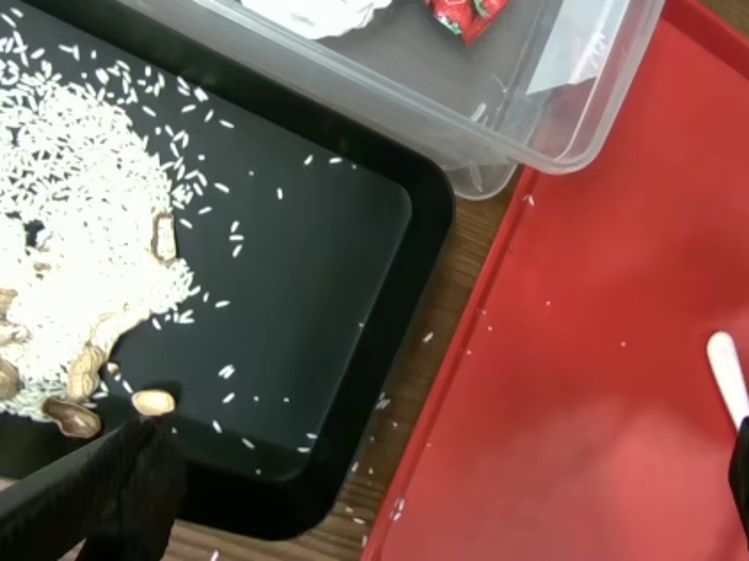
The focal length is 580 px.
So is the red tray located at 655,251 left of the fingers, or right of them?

right

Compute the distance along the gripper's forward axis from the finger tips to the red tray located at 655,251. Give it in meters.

0.254

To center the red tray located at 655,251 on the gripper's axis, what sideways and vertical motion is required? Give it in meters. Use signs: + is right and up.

[0.125, -0.092]

